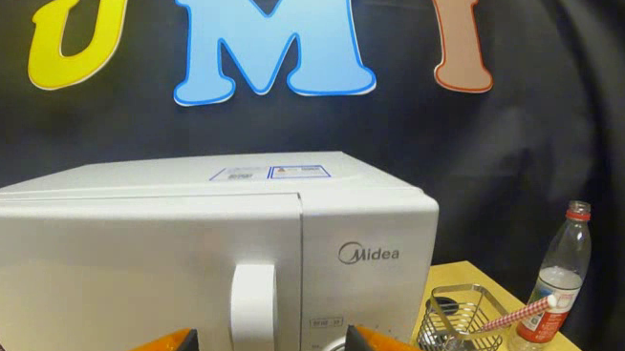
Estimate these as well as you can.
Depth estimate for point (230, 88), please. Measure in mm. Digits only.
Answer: 516
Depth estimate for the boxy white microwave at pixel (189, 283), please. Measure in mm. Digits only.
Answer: 135
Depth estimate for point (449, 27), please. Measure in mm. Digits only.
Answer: 502
